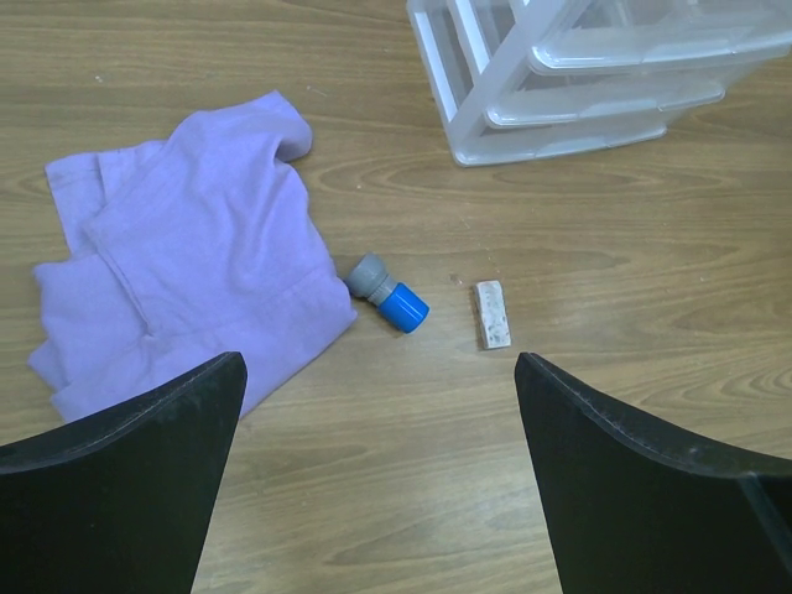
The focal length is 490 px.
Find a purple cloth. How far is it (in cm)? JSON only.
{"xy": [187, 280], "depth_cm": 31.9}
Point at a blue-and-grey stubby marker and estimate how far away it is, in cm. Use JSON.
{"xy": [387, 293], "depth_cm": 35.7}
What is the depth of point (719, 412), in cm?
44.4
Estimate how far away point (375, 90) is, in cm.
41.7
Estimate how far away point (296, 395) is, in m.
0.353
